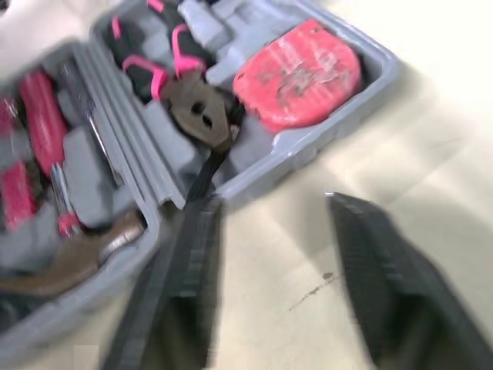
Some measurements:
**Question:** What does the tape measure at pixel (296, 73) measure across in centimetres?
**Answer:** roughly 5.4 cm

